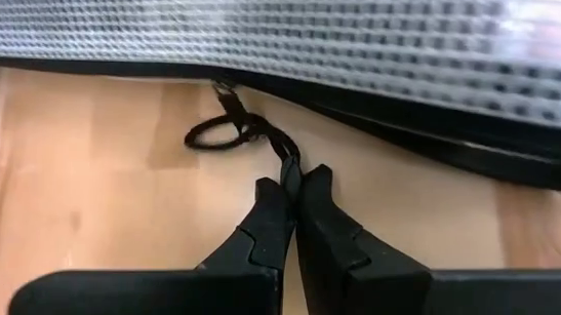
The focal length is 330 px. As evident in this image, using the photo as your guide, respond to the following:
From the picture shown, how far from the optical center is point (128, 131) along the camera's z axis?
12.1cm

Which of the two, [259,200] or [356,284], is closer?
[356,284]

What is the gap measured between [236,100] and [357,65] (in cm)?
4.2

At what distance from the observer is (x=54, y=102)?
0.128 metres

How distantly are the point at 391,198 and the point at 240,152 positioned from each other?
0.051 metres

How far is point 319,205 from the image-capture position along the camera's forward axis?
0.087 m

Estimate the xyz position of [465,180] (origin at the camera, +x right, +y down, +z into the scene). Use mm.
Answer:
(55, 7, 102)

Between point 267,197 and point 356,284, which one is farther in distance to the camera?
point 267,197

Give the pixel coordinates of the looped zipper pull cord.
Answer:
[235, 125]

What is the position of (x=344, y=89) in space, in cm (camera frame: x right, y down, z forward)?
(1.9, -2.0, 10.1)

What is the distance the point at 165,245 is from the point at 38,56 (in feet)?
0.295

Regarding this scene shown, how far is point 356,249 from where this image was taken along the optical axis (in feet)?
0.217

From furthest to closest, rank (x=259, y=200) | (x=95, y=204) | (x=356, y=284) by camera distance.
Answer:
1. (x=95, y=204)
2. (x=259, y=200)
3. (x=356, y=284)

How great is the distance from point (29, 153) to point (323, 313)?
0.414 ft

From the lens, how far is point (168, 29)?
11.4 centimetres

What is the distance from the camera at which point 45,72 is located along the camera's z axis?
0.432ft

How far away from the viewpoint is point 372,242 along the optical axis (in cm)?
6.9

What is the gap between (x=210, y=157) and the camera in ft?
0.377
